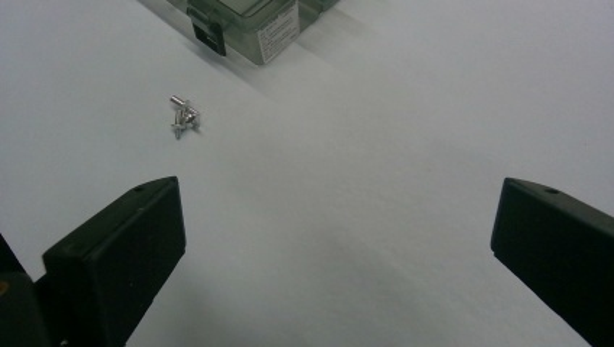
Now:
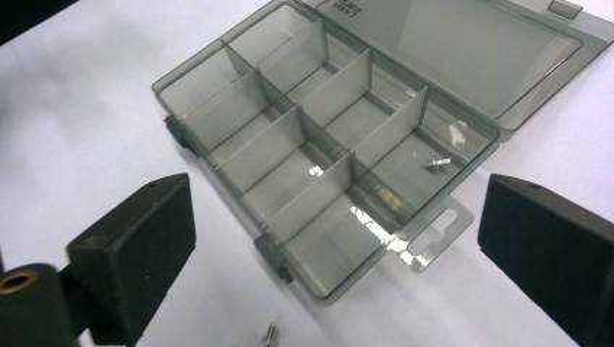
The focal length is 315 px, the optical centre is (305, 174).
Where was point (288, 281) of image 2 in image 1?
[222, 55]
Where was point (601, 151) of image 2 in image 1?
out of view
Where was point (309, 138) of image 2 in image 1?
out of view
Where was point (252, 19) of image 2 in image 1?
out of view
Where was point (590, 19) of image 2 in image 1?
out of view
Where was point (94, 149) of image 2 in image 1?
out of view
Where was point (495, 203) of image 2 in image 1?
on the gripper
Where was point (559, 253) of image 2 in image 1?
on the gripper
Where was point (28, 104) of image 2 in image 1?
out of view
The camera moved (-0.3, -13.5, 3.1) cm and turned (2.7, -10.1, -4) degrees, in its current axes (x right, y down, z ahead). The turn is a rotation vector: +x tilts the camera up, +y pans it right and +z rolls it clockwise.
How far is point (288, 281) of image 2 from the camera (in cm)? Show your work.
Match in image 1: (222, 55)
Lens distortion: small
Without the rotation = (222, 55) rotated by (-2.7, 10.1, 4) degrees = (288, 71)
Parallax in y = 71 - 281 = -210 px
Pixels from centre = 71 - 174 = -103 px
Depth = (focal length * move down - pixels from centre * move ahead) / parallax = (315 * (-13.5) - (-103) * 3.1) / (-210) = (-4252.5 - (-319.3)) / (-210) = -3933.2 / (-210) = 18.7 cm
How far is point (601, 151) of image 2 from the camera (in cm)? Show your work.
Match in image 1: out of view, so can't triangulate
Depth by eye ~ 19.2 cm
